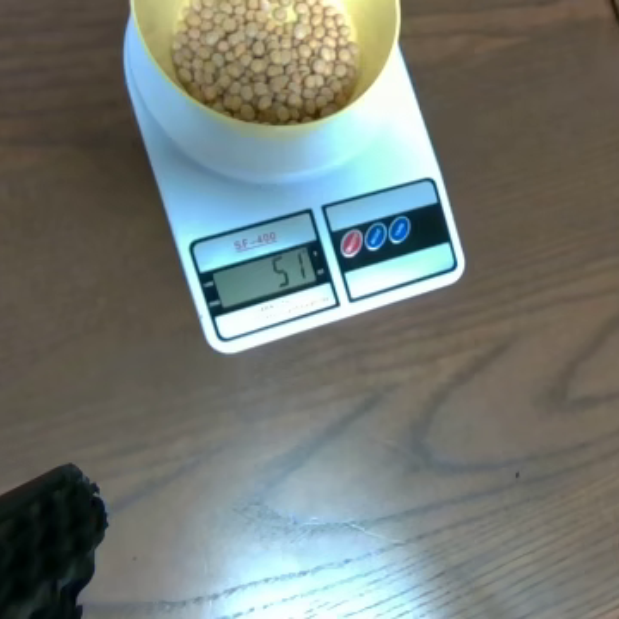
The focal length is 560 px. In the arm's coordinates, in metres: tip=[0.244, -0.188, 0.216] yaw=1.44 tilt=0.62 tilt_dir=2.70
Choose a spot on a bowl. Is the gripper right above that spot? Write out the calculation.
Bowl: at (258, 153)
Going straight down, the gripper lands at: (281, 421)
Error right in the picture ~ -0.019 m
Error up in the picture ~ 0.128 m
Picture right, in the arm's axes = (cos(yaw), sin(yaw)) = (cos(1.44), sin(1.44)) = (0.130, 0.991)
Picture up, in the arm's axes = (-sin(yaw), cos(yaw)) = (-0.991, 0.130)
Move = error right * picture right + error up * picture up = -0.019 * (0.130, 0.991) + 0.128 * (-0.991, 0.130) = (-0.129, -0.002) m
Goal = tip + move = (0.244, -0.188) + (-0.129, -0.002) = (0.115, -0.190) m
Distance to move = sqrt((-0.129)**2 + (-0.002)**2) = 0.129 m
Lined up (within 0.02 m)? 0.129 >= 0.02, so no
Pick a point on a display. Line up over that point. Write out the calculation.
Display: at (248, 282)
Going straight down, the gripper lands at: (281, 421)
Error right in the picture ~ -0.021 m
Error up in the picture ~ 0.074 m
Picture right, in the arm's axes = (cos(yaw), sin(yaw)) = (cos(1.44), sin(1.44)) = (0.130, 0.991)
Picture up, in the arm's axes = (-sin(yaw), cos(yaw)) = (-0.991, 0.130)
Move = error right * picture right + error up * picture up = -0.021 * (0.130, 0.991) + 0.074 * (-0.991, 0.130) = (-0.076, -0.011) m
Goal = tip + move = (0.244, -0.188) + (-0.076, -0.011) = (0.168, -0.199) m
Distance to move = sqrt((-0.076)**2 + (-0.011)**2) = 0.077 m
Lined up already (within 0.02 m)? 0.077 >= 0.02, so no
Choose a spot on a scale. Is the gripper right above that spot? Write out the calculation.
Scale: at (320, 248)
Going straight down, the gripper lands at: (281, 421)
Error right in the picture ~ 0.017 m
Error up in the picture ~ 0.095 m
Picture right, in the arm's axes = (cos(yaw), sin(yaw)) = (cos(1.44), sin(1.44)) = (0.130, 0.991)
Picture up, in the arm's axes = (-sin(yaw), cos(yaw)) = (-0.991, 0.130)
Move = error right * picture right + error up * picture up = 0.017 * (0.130, 0.991) + 0.095 * (-0.991, 0.130) = (-0.092, 0.029) m
Goal = tip + move = (0.244, -0.188) + (-0.092, 0.029) = (0.152, -0.159) m
Distance to move = sqrt((-0.092)**2 + 0.029**2) = 0.096 m
Lined up (within 0.02 m)? 0.096 >= 0.02, so no
